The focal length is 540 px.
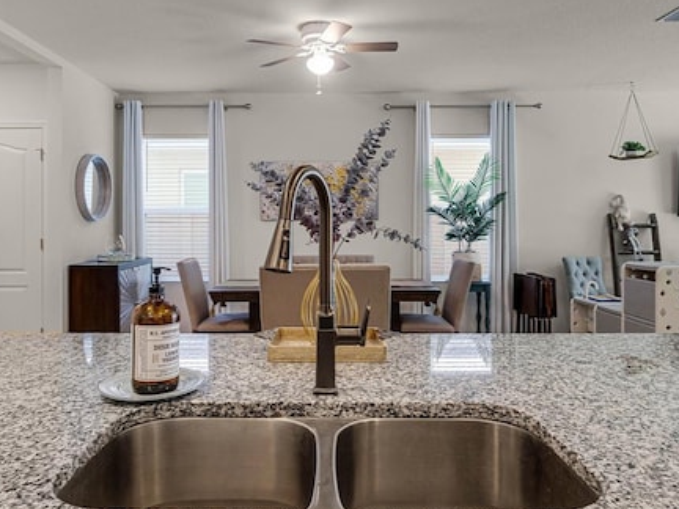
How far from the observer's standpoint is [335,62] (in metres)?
4.11

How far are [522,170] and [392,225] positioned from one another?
1454 millimetres

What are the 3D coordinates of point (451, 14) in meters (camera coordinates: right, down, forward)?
(0.70, -1.50, 3.37)

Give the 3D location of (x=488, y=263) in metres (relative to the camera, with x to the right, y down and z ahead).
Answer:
(1.49, 0.08, 5.52)

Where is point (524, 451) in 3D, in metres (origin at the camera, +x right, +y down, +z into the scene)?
(0.30, 0.32, 0.91)

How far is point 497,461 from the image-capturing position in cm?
94

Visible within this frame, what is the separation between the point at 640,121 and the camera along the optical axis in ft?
18.2

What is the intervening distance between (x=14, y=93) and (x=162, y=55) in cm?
124

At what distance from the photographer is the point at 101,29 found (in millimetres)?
3573

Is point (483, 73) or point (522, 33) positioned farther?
point (483, 73)

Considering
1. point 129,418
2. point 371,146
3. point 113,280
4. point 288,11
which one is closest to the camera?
point 129,418

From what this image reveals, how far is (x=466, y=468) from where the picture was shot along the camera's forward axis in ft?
3.14

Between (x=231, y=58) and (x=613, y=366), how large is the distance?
3807mm

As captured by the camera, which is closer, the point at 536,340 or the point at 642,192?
the point at 536,340

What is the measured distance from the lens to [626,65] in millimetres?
4482

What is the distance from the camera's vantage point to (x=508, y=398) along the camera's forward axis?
0.98 meters

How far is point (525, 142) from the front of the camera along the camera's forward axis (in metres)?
5.54

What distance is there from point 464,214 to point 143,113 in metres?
3.31

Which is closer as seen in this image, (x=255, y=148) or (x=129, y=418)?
(x=129, y=418)

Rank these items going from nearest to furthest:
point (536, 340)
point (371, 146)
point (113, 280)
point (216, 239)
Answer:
point (536, 340) < point (371, 146) < point (113, 280) < point (216, 239)

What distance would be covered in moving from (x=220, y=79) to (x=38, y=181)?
1.76 metres

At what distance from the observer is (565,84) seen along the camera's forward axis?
16.9ft

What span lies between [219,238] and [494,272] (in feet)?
8.85
